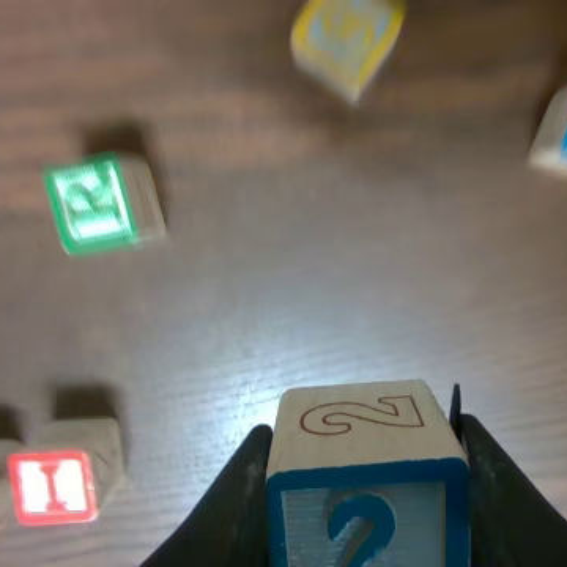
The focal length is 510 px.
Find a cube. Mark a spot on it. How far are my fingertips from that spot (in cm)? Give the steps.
Where the fingertips would meet: at (353, 468), depth ~ 9.5 cm
Cube: at (101, 189), depth ~ 18.3 cm
Ahead = object depth - fingertip depth = 18.3 - 9.5 = 8.8 cm
Right of the fingertips ~ -9.0 cm
Down from the fingertips ~ -6.8 cm
Distance = sqrt(ahead**2 + right**2 + down**2) = sqrt(8.8**2 + (-9.0)**2 + (-6.8)**2) = 14.3 cm
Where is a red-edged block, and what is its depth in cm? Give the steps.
Position in the image: (49, 473)
Edge pixels: (13, 490), (93, 484)
Size in pixels = sqrt((93 - 13)**2 + (490 - 484)**2) = 80 px
Actual size ~ 3.2 cm
Depth = focal length * actual size / size in pixels = 510 * 3.2 / 80 = 20.4 cm
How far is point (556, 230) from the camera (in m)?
0.222
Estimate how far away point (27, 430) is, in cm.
22.8
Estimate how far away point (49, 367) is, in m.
0.223
